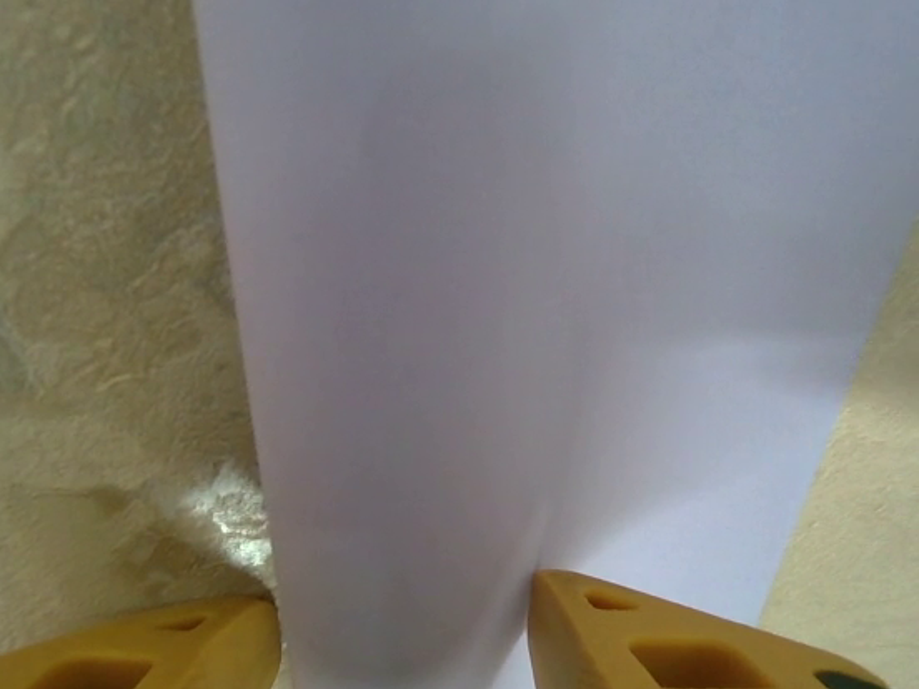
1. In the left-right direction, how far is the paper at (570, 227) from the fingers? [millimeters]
Right: 20 mm.
